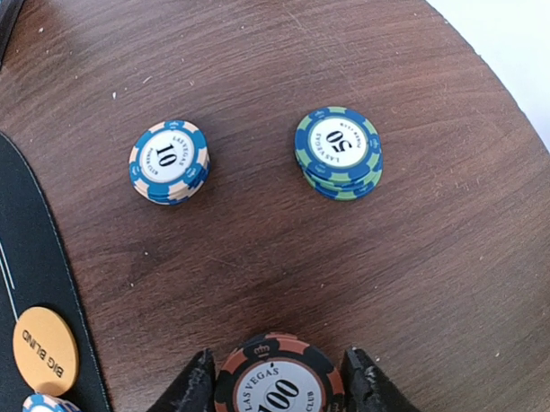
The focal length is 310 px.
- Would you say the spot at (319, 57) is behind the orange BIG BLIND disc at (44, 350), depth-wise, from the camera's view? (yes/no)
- Yes.
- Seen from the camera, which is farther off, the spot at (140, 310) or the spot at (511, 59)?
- The spot at (511, 59).
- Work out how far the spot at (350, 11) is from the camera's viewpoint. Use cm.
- Roughly 18.4 cm.
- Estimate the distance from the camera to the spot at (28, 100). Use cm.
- Roughly 17.4 cm.
